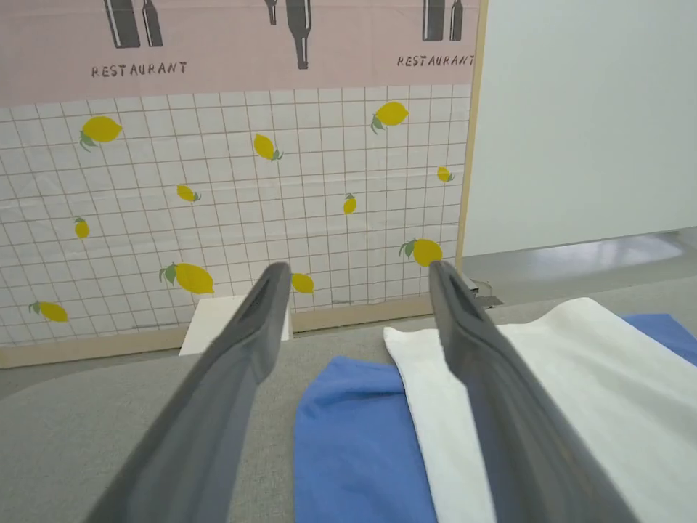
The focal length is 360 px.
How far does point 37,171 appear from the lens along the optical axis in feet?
2.28

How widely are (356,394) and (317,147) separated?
0.59 meters

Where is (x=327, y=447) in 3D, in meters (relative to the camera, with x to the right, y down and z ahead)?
(-0.017, 0.149, 0.288)

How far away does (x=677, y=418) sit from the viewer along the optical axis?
28.9cm

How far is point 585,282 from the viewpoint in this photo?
46.80 inches

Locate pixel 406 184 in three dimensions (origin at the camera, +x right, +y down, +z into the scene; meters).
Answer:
(0.139, -0.187, 0.856)

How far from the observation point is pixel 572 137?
106.8cm

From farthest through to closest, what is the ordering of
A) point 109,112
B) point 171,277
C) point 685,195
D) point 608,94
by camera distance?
point 685,195
point 608,94
point 171,277
point 109,112

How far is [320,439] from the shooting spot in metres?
0.29

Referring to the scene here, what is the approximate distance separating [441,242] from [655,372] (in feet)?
2.10

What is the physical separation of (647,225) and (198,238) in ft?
4.97

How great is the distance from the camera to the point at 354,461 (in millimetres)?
277

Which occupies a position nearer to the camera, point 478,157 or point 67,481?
point 67,481

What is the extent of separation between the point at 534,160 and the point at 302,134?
0.74 metres

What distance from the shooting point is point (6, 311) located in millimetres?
823

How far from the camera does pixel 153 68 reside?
0.65 m

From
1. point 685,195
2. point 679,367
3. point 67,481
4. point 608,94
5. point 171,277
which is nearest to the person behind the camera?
point 67,481

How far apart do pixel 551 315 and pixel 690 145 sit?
1.27m

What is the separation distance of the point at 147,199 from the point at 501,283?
1.06 m

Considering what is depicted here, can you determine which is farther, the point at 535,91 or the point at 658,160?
the point at 658,160

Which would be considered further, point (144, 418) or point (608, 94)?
point (608, 94)

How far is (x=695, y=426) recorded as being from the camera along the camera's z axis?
0.28 metres

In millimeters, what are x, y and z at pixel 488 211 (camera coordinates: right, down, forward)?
(444, -159, 1131)
